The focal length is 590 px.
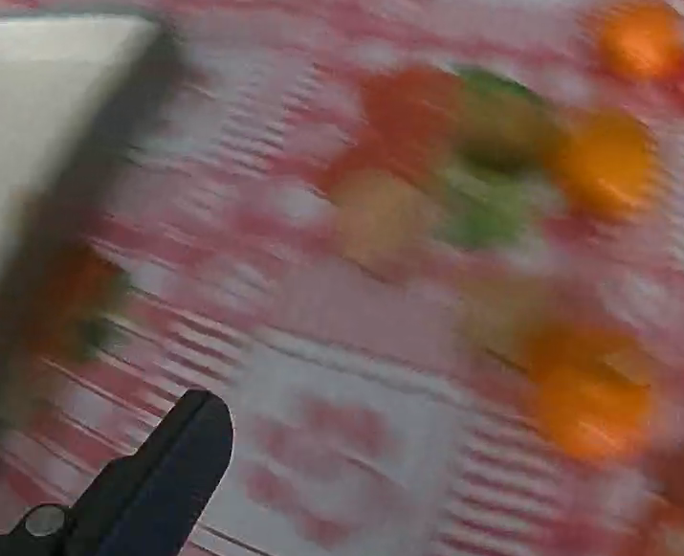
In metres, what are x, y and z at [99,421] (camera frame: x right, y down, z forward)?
(-0.084, 0.049, 0.186)

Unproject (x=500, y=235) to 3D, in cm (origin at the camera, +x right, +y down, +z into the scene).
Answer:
(5.1, -1.3, 18.4)

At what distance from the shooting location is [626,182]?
0.516 ft

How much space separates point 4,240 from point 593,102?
225mm

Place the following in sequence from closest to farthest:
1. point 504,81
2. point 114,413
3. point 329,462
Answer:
point 329,462 < point 114,413 < point 504,81

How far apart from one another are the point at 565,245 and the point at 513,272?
1.9cm

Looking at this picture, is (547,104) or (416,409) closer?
(416,409)

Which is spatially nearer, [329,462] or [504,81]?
[329,462]

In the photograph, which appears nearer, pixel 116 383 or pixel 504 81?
pixel 116 383

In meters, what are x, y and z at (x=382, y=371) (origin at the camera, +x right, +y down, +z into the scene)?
(0.011, 0.028, 0.173)

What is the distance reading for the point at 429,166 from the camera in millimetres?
203

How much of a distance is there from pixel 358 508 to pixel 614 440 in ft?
0.235

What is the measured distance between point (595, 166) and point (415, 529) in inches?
4.58

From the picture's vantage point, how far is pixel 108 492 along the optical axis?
0.260 ft

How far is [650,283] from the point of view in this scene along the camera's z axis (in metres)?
0.164

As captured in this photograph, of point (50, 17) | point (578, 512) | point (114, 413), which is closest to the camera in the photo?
point (578, 512)

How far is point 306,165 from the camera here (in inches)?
8.49

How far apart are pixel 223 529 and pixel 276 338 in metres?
0.062

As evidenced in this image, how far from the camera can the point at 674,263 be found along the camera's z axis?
6.46 inches

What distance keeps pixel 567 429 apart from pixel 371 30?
0.189 meters

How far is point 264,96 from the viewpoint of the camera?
9.39 inches

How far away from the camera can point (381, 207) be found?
0.656ft

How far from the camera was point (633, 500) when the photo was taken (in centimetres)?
13.7
